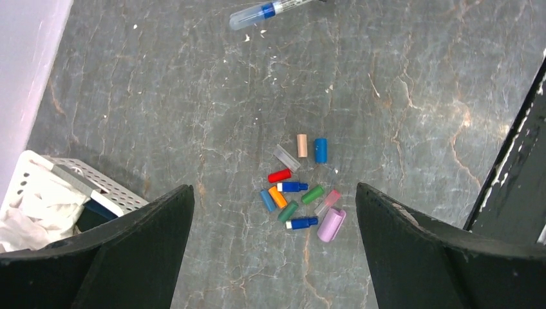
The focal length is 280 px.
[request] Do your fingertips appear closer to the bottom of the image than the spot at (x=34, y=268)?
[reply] No.
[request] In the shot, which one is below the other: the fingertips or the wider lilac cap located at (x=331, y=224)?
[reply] The wider lilac cap located at (x=331, y=224).
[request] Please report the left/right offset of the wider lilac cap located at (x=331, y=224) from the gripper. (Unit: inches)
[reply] Right 2.7 in.
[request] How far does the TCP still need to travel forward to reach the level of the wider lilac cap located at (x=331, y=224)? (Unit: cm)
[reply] 7.1 cm.
